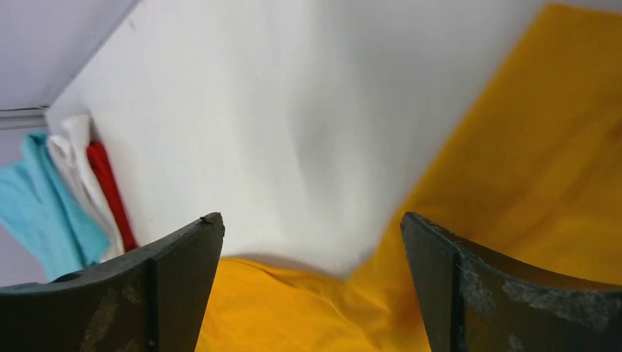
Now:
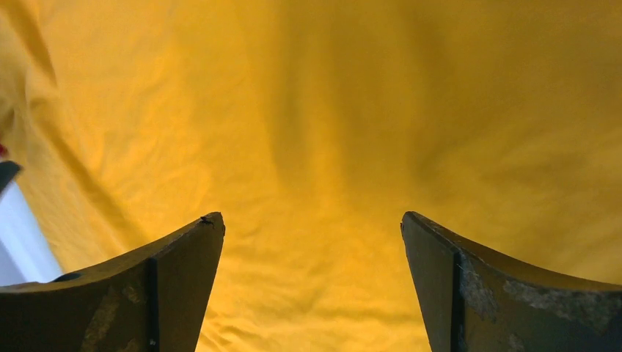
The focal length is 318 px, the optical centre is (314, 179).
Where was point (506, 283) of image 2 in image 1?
on the gripper
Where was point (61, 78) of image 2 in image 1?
hidden
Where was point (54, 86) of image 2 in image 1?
hidden
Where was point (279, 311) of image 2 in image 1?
out of view
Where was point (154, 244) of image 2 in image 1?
on the gripper
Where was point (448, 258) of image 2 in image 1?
on the gripper
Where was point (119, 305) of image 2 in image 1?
on the gripper
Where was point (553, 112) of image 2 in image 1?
out of view
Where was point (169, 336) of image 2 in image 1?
on the gripper
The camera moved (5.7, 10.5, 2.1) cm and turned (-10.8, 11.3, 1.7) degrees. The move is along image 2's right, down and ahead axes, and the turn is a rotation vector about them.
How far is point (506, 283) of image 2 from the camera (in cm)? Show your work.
In image 1: it moves with the camera, so can't triangulate
Estimated depth ≈ 6.8 cm
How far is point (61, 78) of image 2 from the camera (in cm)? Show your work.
In image 1: hidden, so can't triangulate
Estimated depth ≈ 26.8 cm
